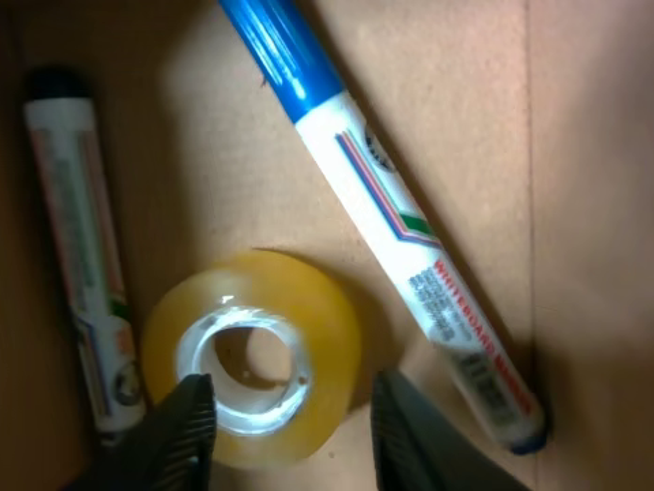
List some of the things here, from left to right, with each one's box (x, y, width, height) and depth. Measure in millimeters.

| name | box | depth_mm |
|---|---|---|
| black whiteboard marker | [25, 67, 121, 379] | 110 |
| clear tape roll | [142, 251, 219, 218] | 118 |
| blue whiteboard marker | [221, 0, 325, 454] | 98 |

